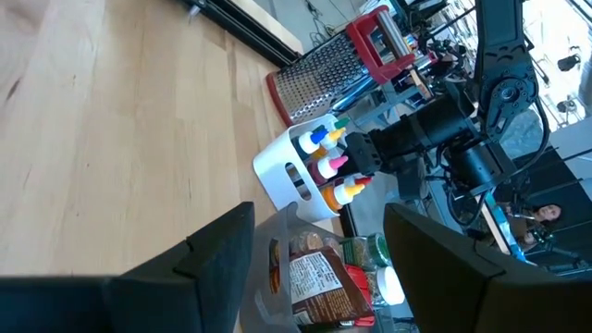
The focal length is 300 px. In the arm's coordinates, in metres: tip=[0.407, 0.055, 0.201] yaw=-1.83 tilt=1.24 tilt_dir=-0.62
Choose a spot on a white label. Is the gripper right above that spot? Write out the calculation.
White label: pixel (313, 277)
Going straight down, the gripper lands at: (99, 324)
Gap right in the picture ≈ 0.157 m
Gap up in the picture ≈ 0.059 m
Picture right, in the arm's axes = (cos(yaw), sin(yaw)) = (cos(-1.83), sin(-1.83)) = (-0.256, -0.967)
Picture up, in the arm's axes = (-sin(yaw), cos(yaw)) = (0.967, -0.256)
Move = gap right × picture right + gap up × picture up = 0.157 × (-0.256, -0.967) + 0.059 × (0.967, -0.256) = (0.017, -0.167) m
New position = tip + move = (0.407, 0.055) + (0.017, -0.167) = (0.424, -0.112) m
Length of the move = √(0.017² + (-0.167)²) = 0.168 m
Lined up (within 0.02 m)? 0.168 ≥ 0.02, so no
